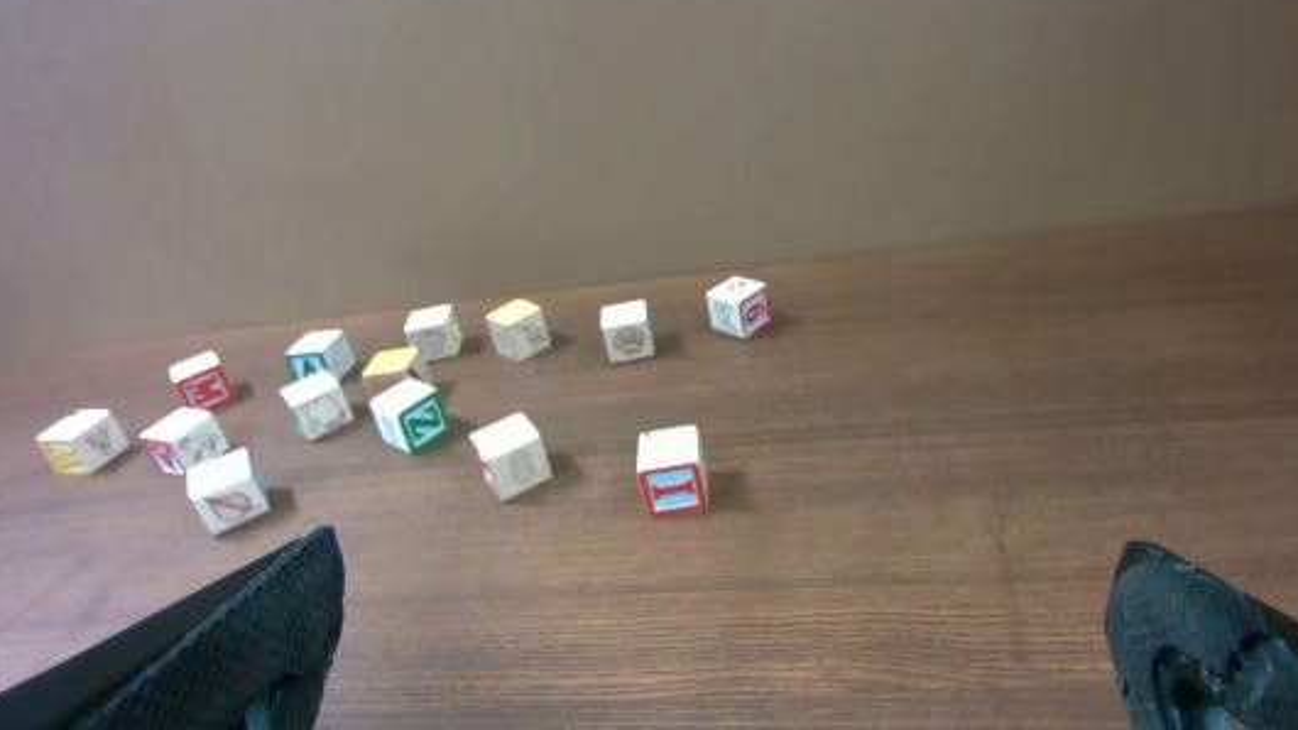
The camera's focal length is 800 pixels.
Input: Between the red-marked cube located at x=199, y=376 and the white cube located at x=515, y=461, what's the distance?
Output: The distance is about 11.8 inches.
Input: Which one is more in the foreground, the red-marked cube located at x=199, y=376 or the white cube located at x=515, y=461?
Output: Going with the white cube.
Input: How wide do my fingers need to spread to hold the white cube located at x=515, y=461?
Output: Looks like 1.2 inches.
